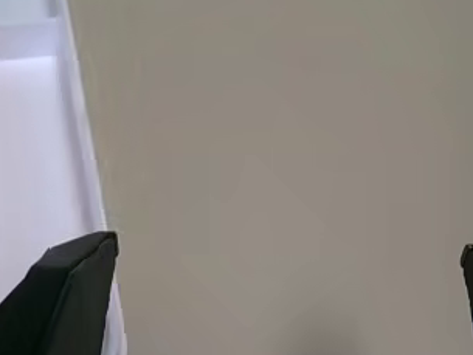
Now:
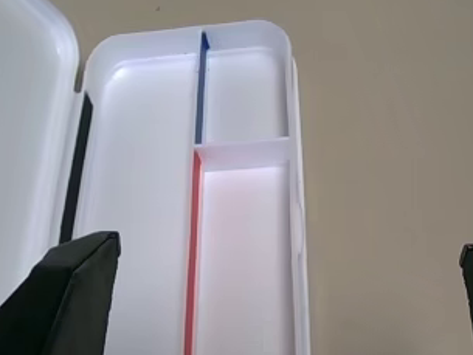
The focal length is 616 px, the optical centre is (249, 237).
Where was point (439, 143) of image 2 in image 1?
[446, 187]
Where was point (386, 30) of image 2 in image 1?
[426, 68]
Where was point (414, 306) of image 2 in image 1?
[377, 331]
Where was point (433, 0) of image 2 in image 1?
out of view
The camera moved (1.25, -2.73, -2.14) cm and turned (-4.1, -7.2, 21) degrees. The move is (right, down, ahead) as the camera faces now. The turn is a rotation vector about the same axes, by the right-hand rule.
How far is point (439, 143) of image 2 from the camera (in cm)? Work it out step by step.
Match in image 1: (446, 187)
Lens distortion: small
Without the rotation = (446, 187) rotated by (4.1, 7.2, -21) degrees = (495, 53)
Shift in y = 53 − 143 = -90 px
Pixels from centre = 53 − 237 = -184 px
Depth = (focal length × move down − pixels from centre × move ahead) / shift = (616 × (-2.73) − (-184) × (-2.14)) / (-90) = (-1681.68 − 393.76) / (-90) = -2075.44 / (-90) = 23.1 cm
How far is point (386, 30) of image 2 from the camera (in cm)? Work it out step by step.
Match in image 1: (426, 68)
Lens distortion: small
Without the rotation = (426, 68) rotated by (4.1, 7.2, -21) degrees = (431, -58)
Shift in y = -58 − 30 = -88 px
Pixels from centre = -58 − 237 = -295 px
Depth = (focal length × move down − pixels from centre × move ahead) / shift = (616 × (-2.73) − (-295) × (-2.14)) / (-88) = (-1681.68 − 631.3) / (-88) = -2312.98 / (-88) = 26.3 cm
